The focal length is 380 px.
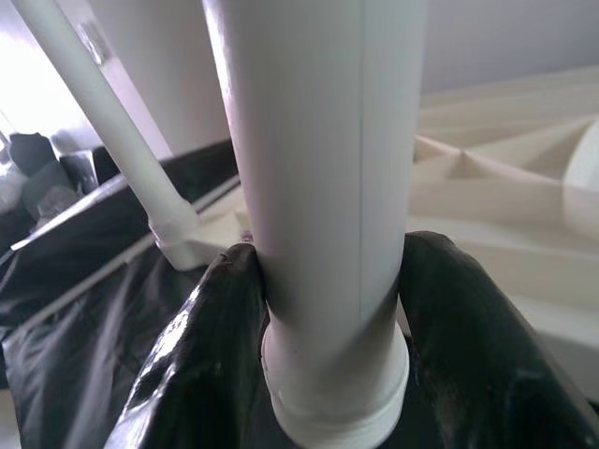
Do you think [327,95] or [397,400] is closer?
[327,95]

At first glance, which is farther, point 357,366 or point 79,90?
point 79,90

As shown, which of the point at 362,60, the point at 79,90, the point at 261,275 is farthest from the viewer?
the point at 79,90

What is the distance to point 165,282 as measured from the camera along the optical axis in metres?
0.40

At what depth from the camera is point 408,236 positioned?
0.08 metres

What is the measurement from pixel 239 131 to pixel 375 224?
3.1 cm

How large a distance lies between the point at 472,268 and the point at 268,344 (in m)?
0.05

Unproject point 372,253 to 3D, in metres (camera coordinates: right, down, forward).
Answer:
(0.014, 0.007, 0.074)

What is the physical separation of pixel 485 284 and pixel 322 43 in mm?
49

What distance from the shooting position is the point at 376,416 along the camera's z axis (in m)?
0.09

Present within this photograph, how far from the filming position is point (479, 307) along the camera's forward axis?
0.207 feet

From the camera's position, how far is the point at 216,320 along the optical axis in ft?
0.21

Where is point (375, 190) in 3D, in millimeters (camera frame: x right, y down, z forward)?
(14, -5, 68)

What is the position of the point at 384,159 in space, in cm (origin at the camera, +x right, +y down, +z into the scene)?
(1.5, -1.1, 6.6)

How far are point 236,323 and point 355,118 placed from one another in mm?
40

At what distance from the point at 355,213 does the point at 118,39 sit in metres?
1.05

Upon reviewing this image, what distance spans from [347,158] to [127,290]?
0.41 m

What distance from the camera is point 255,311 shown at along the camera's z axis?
0.07m

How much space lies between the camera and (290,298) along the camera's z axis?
0.08 metres

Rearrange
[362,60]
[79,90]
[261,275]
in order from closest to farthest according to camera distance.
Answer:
[362,60], [261,275], [79,90]

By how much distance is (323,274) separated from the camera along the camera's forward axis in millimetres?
76

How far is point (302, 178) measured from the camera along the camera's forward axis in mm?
67

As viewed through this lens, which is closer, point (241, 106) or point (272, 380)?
point (241, 106)
